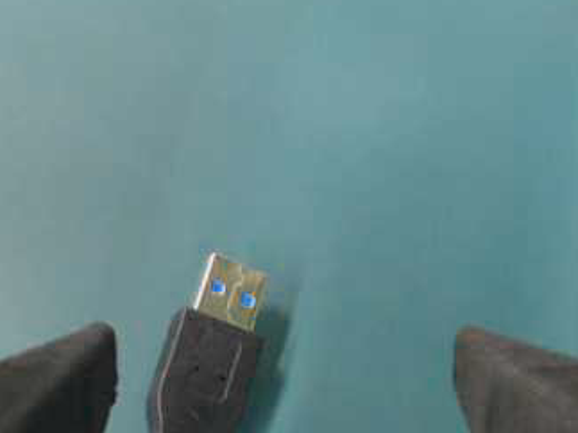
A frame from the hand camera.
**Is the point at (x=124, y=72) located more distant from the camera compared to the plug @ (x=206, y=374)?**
yes

